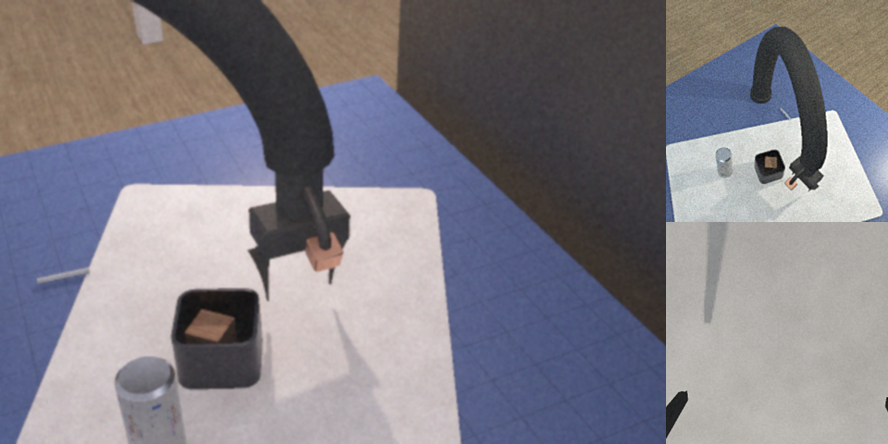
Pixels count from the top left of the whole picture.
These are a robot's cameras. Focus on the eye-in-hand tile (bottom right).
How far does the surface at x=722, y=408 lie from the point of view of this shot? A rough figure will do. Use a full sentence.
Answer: The surface at x=722, y=408 appears at a camera distance of 14 centimetres.
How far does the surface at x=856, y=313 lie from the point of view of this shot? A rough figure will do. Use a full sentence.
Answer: The surface at x=856, y=313 appears at a camera distance of 12 centimetres.
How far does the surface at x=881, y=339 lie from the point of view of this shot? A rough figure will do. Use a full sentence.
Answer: The surface at x=881, y=339 appears at a camera distance of 12 centimetres.
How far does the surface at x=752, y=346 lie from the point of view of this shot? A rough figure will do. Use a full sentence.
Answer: The surface at x=752, y=346 appears at a camera distance of 13 centimetres.
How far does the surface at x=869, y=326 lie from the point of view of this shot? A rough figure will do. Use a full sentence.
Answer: The surface at x=869, y=326 appears at a camera distance of 12 centimetres.
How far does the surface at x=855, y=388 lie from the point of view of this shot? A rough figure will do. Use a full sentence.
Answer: The surface at x=855, y=388 appears at a camera distance of 13 centimetres.
